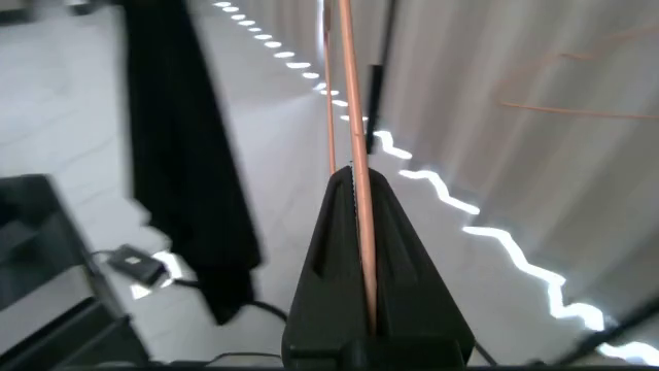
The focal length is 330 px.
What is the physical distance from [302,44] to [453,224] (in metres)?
1.51

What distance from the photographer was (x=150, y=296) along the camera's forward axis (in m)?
1.17

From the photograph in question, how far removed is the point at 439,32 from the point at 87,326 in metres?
1.31

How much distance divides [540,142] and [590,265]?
42.9 cm

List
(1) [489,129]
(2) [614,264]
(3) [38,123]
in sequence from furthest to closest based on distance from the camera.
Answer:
(3) [38,123] > (1) [489,129] > (2) [614,264]

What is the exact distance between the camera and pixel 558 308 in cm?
116.3

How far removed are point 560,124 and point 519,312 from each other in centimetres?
65.5

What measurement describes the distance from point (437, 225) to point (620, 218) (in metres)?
0.61

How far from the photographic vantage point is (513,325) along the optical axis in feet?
3.71

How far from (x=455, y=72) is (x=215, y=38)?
6.925 feet

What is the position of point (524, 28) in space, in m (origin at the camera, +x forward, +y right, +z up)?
(0.970, 0.583, 0.465)

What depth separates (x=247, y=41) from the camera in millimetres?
2602

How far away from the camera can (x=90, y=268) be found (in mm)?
388

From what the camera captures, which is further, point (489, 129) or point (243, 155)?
point (243, 155)

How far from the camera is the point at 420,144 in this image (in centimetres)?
151.8

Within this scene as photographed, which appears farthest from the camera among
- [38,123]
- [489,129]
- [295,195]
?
[38,123]

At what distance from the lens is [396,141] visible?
5.630 ft

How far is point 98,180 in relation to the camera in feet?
5.14

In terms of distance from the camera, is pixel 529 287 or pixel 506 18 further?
pixel 529 287

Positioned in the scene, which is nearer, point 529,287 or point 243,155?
point 529,287

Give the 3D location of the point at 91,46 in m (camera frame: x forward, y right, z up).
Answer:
(2.510, -1.802, 1.061)

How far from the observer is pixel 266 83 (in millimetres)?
2173

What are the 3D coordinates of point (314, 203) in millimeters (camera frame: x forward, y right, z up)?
(1485, -55, -78)
